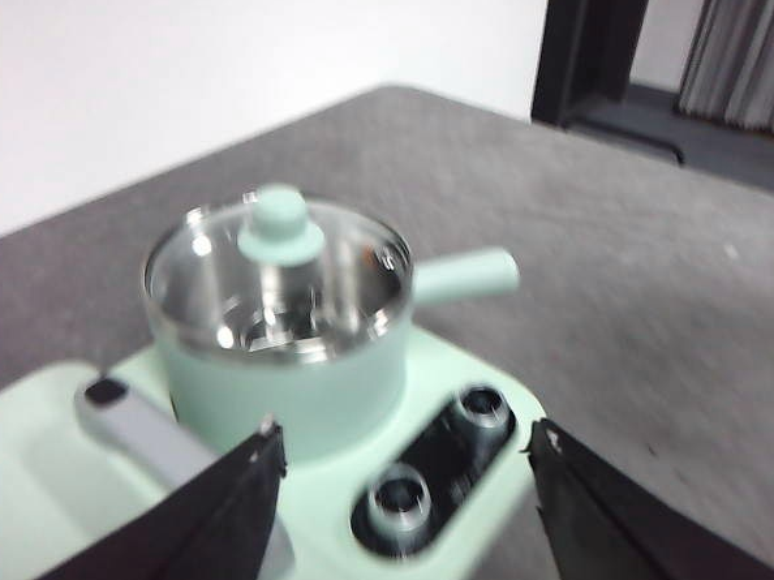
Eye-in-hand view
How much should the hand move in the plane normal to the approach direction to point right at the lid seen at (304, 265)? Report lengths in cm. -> left by 6.1 cm, down by 3.0 cm
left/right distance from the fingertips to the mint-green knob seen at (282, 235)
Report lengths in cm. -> left by 7.1 cm
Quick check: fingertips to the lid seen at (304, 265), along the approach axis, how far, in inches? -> approx. 8.6 in
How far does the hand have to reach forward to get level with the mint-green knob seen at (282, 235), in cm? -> approx. 21.4 cm
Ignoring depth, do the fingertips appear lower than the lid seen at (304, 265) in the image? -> yes
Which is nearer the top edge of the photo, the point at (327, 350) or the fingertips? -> the point at (327, 350)
